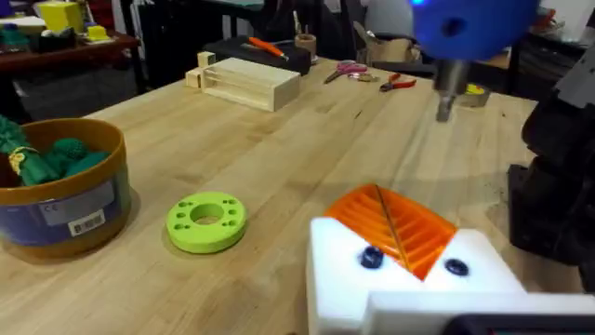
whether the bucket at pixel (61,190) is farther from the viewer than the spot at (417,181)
no
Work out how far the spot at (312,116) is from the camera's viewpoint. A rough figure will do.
approx. 0.67 metres
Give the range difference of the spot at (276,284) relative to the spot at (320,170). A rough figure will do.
approx. -0.18 metres
